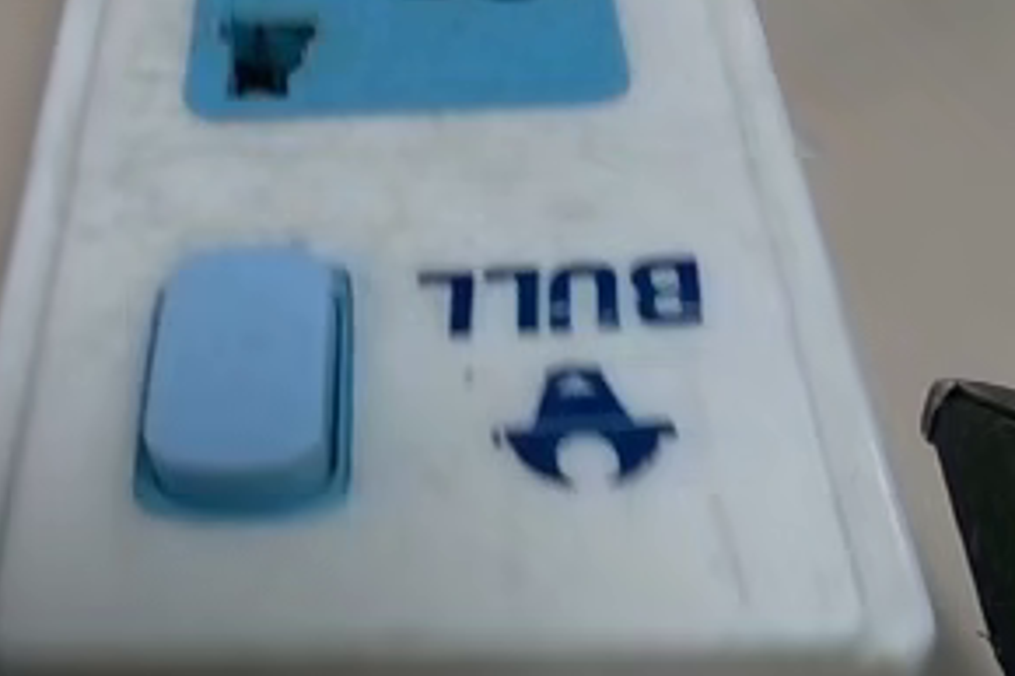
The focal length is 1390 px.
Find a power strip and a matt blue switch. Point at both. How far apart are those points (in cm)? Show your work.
Power strip: at (428, 492), depth ~ 8.0 cm
Matt blue switch: at (243, 432), depth ~ 7.9 cm
Gap across the image ~ 1.1 cm
Depth gap = 8.0 - 7.9 = 0.1 cm
Total distance = sqrt(gap across the image**2 + depth gap**2) = sqrt(1.1**2 + 0.1**2) = 1.1 cm
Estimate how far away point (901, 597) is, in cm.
7.5
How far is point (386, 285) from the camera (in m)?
0.09
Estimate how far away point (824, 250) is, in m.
0.09
